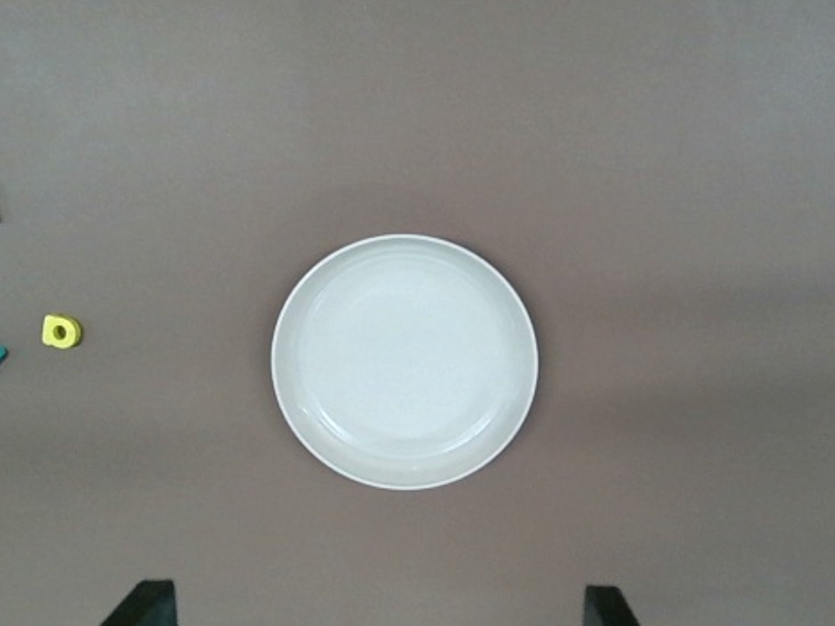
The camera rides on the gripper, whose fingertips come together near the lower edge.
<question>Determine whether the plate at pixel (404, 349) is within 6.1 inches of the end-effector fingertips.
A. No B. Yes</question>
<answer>A</answer>
